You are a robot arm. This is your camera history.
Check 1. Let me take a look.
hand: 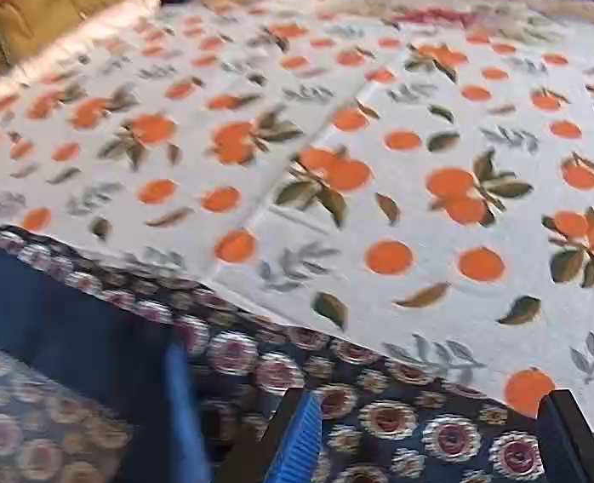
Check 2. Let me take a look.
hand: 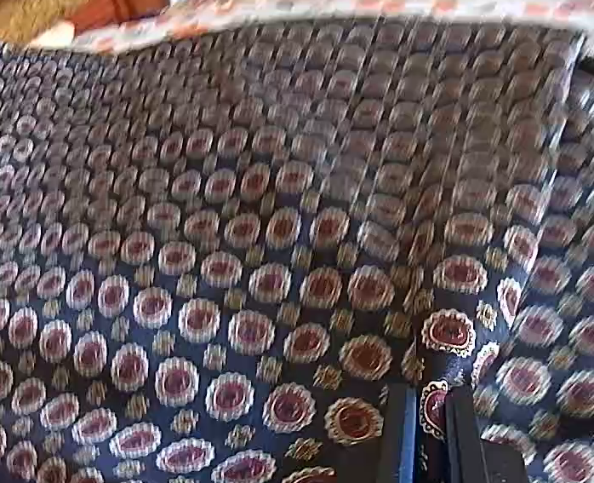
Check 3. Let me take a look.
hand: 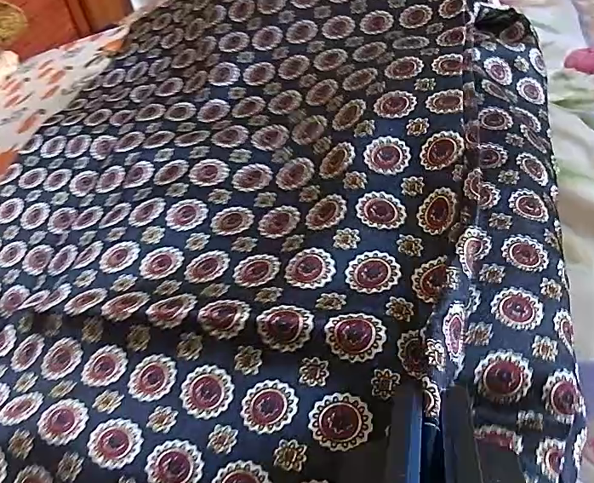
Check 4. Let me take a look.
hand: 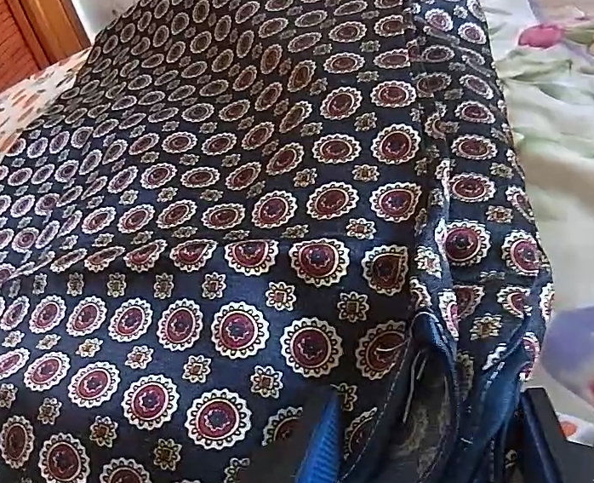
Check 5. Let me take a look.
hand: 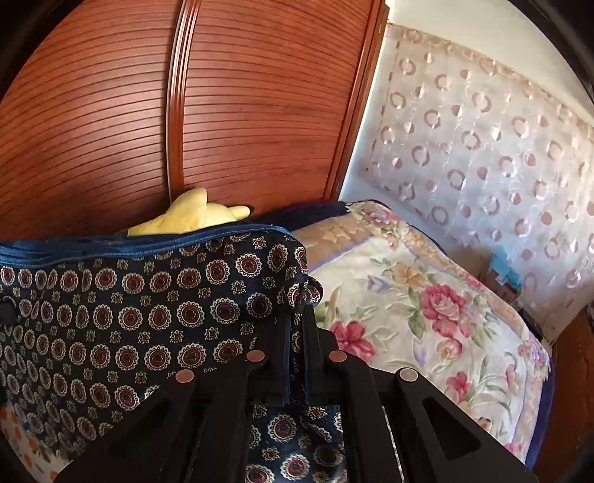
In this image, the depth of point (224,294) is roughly 15 cm.
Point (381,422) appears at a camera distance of 4 cm.
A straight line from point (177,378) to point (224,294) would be 9 cm long.
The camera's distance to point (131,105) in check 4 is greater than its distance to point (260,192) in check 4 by 10 cm.
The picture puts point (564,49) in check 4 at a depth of 68 cm.
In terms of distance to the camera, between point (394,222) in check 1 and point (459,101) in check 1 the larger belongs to point (459,101) in check 1.
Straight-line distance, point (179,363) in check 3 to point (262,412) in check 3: 3 cm.
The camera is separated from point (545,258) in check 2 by 17 cm.
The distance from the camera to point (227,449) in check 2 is 16 cm.
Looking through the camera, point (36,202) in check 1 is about 31 cm away.
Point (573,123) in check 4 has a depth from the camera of 54 cm.
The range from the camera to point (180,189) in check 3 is 23 cm.
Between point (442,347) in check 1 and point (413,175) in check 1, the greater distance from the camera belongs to point (413,175) in check 1.
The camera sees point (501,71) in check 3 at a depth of 22 cm.
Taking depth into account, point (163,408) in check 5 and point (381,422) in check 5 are 6 cm apart.
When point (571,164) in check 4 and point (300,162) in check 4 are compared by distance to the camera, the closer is point (300,162) in check 4.
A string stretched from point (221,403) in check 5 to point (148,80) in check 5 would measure 42 cm.
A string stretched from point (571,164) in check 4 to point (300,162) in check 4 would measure 41 cm.
